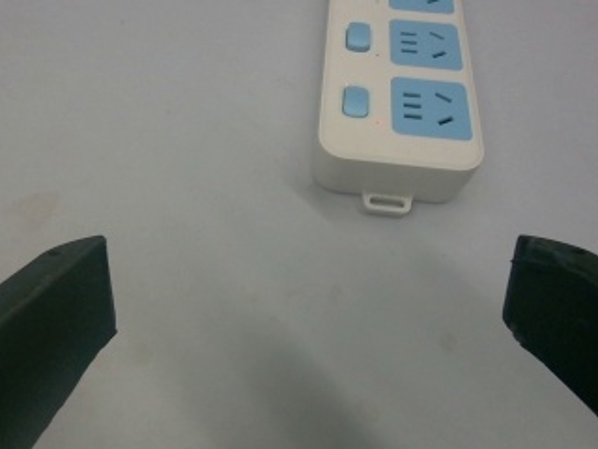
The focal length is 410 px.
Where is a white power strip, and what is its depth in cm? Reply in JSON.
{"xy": [397, 154], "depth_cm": 16.9}
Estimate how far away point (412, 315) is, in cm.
16.6
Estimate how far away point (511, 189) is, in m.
0.195
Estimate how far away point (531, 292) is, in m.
0.082
